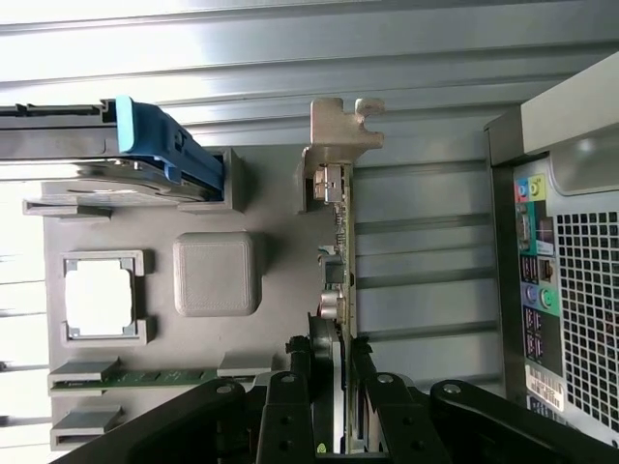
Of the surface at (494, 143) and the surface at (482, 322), the surface at (494, 143) is higher.
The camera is 275 mm above the table.
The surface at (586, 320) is 74 mm above the table.
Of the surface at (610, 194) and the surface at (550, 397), the surface at (610, 194) is higher.
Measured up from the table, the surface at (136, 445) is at 198 mm.
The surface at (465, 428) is 181 mm above the table.
